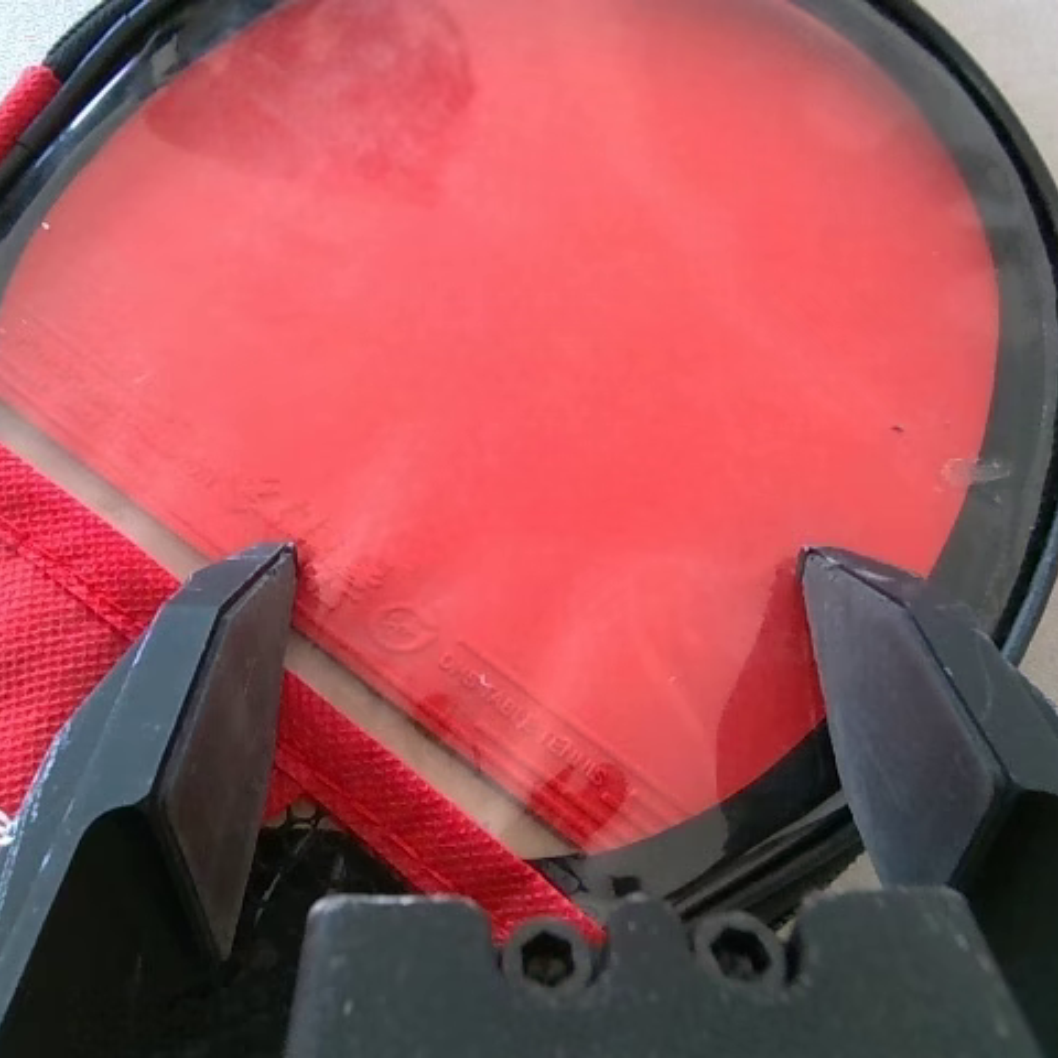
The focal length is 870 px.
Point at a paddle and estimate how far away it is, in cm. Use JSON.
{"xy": [536, 355], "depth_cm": 14.1}
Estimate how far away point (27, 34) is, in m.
0.162
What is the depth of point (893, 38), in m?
0.160
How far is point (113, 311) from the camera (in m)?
0.144
